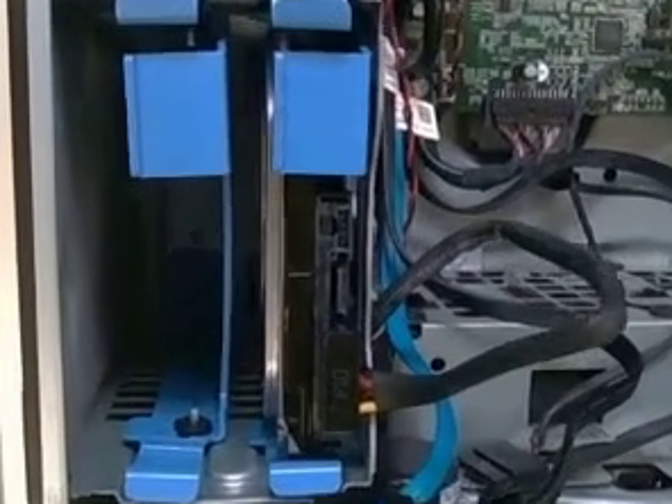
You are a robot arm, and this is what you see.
Hey, which is nearer the camera, the surface at (3, 462) or the surface at (334, 30)? the surface at (334, 30)
Distance of the disk at (325, 266) from the lens? roughly 204 millimeters
distance from camera to the surface at (548, 475)? roughly 255 millimeters
What is the depth value of the surface at (437, 10)? roughly 261 millimeters
What's the camera depth reading for the surface at (78, 259)? roughly 220 millimeters
How far does the surface at (437, 10) sit from the disk at (325, 266)? roughly 98 millimeters
Is the camera more than 400 millimeters away from the surface at (225, 87)? Reply YES or NO. NO
How far from the surface at (548, 475) is the surface at (334, 30)? roughly 141 millimeters
